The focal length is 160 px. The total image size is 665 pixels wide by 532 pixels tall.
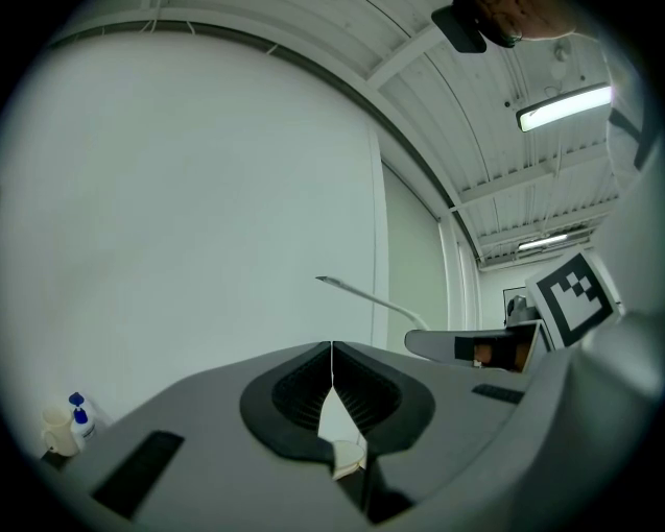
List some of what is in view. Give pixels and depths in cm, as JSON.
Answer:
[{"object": "squeegee blade", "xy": [359, 294], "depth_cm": 49.7}]

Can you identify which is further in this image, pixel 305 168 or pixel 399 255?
pixel 399 255

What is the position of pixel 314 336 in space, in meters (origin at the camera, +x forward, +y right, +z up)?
(0.400, -0.047, -0.189)

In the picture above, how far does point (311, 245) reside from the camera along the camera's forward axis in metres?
0.45

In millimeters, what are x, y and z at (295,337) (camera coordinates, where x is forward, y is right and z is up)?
(371, -92, -181)

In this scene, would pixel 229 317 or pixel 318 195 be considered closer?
pixel 229 317

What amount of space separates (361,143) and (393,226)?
1.925 ft

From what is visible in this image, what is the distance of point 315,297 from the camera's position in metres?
0.42

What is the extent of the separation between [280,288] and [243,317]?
109 millimetres

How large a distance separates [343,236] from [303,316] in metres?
0.29

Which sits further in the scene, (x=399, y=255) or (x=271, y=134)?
(x=399, y=255)

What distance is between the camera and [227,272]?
1.010ft

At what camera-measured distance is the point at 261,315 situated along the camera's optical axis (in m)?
0.34

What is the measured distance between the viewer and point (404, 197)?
4.403ft

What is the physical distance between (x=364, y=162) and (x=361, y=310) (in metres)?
0.73

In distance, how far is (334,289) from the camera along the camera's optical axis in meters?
0.47

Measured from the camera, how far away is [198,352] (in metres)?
0.24

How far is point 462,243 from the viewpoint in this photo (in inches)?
92.66
